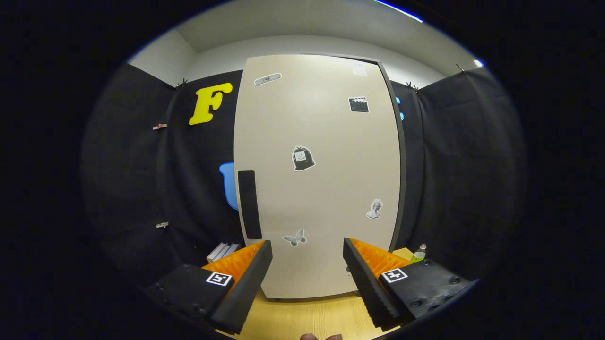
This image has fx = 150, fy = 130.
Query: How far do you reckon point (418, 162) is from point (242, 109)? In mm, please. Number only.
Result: 1083
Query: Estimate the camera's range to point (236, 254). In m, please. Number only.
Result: 0.109
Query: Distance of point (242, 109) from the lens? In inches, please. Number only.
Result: 11.1
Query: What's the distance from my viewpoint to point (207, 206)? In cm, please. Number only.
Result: 68.9
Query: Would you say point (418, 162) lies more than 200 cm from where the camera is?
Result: no
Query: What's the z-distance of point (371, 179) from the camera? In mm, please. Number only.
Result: 302
